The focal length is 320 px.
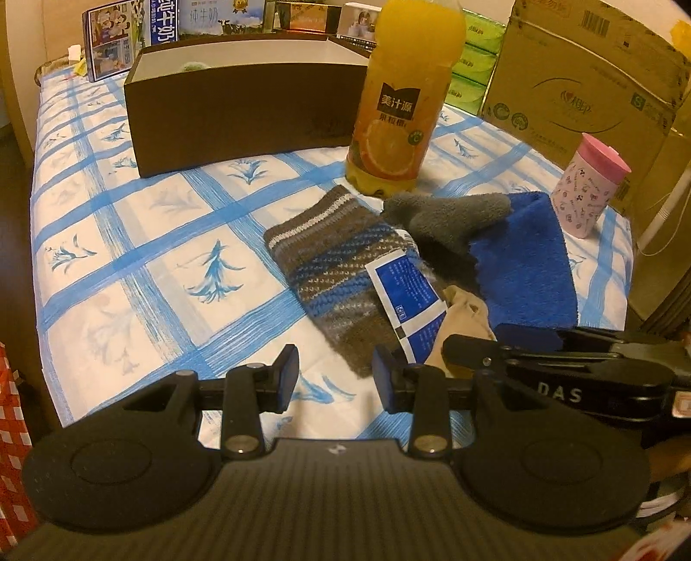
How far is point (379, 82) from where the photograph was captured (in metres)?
0.266

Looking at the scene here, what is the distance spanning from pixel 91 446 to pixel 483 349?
6.99 inches

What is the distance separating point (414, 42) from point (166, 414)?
12.22 inches

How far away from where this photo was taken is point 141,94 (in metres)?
0.240

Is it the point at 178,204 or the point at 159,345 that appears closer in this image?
the point at 159,345

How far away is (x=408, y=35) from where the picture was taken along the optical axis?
0.223 metres

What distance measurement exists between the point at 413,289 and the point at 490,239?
9.0 cm

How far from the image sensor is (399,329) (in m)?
0.207

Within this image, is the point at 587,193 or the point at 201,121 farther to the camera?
the point at 587,193

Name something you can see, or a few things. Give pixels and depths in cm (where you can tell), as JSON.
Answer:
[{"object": "beige sock", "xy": [461, 327]}, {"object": "pink cup", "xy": [586, 190], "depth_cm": 33.7}, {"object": "open dark brown box", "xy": [242, 108], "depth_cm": 30.9}, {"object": "cardboard carton", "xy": [595, 74]}, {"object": "orange juice bottle", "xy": [401, 95], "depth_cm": 26.4}, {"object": "blue paper label", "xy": [407, 297], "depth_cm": 21.1}]

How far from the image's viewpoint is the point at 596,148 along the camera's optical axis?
11.78 inches

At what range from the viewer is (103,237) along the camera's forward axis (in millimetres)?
251

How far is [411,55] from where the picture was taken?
237 millimetres

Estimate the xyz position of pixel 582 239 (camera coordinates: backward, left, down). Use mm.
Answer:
(-384, -373, -51)

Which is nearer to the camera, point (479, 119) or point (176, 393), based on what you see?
point (176, 393)

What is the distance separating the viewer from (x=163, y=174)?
0.323m

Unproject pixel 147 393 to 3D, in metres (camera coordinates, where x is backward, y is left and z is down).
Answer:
(-0.074, 0.053, 0.033)

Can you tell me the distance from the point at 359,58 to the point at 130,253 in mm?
439
